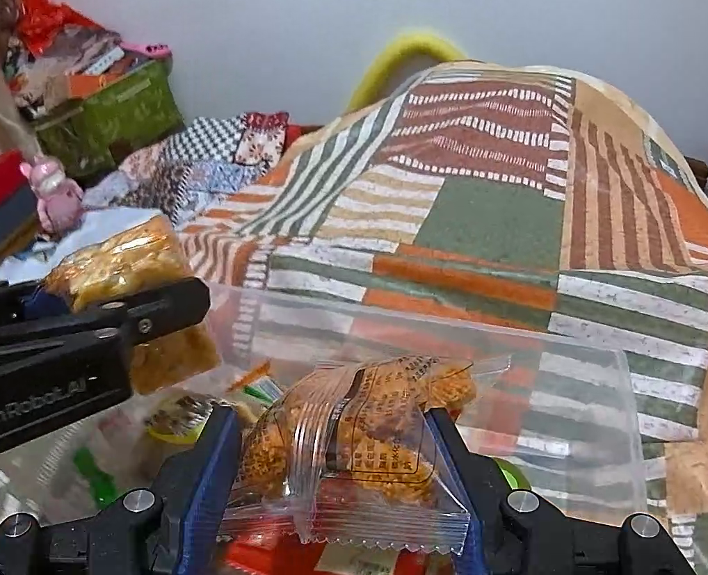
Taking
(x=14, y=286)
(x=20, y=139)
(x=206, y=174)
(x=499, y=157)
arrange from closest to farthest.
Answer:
(x=14, y=286) → (x=499, y=157) → (x=206, y=174) → (x=20, y=139)

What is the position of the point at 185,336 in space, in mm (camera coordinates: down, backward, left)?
(20, -171, 71)

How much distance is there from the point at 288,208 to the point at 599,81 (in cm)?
48.7

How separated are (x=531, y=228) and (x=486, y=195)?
5.3cm

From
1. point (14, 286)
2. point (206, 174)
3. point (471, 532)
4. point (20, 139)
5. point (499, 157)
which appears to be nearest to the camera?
point (471, 532)

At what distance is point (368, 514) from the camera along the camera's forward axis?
101mm

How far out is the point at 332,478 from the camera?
0.11 m

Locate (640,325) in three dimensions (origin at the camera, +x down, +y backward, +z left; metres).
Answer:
(0.020, -0.221, -0.177)

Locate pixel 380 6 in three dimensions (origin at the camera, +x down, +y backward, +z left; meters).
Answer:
(-0.890, -1.151, -0.098)

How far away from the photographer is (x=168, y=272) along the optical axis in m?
0.15

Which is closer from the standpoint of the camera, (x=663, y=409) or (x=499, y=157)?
(x=663, y=409)

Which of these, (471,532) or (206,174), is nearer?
(471,532)

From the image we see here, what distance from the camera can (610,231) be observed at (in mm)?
312

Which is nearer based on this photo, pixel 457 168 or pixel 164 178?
pixel 457 168

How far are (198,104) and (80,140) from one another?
0.53 metres

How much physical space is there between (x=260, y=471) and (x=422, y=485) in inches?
1.75

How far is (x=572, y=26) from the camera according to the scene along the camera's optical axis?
996mm

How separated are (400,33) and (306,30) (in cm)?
32.2

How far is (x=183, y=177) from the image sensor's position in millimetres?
883

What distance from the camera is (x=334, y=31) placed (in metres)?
1.25

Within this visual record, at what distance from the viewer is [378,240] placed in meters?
0.33

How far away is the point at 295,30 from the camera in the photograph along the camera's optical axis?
4.201ft

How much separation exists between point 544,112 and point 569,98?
0.07 meters
